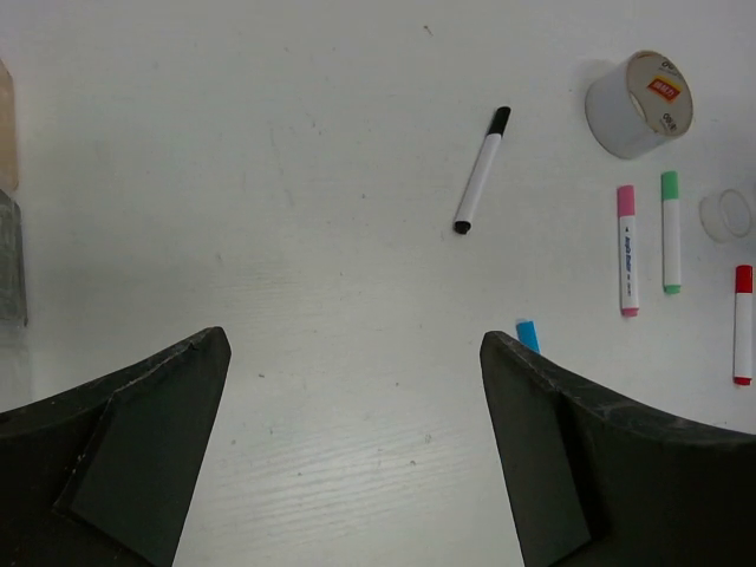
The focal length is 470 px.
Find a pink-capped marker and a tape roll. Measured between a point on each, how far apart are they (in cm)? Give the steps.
Pink-capped marker: at (626, 194), depth: about 42.5 cm
Tape roll: at (623, 118), depth: about 40.4 cm
Offset across the image: about 6.4 cm
Depth offset = 42.5 - 40.4 = 2.1 cm
Distance = sqrt(offset across the image^2 + depth offset^2) = sqrt(6.4^2 + 2.1^2) = 6.7 cm
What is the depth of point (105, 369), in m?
0.269
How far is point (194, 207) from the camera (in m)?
0.300
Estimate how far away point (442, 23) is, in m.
0.392
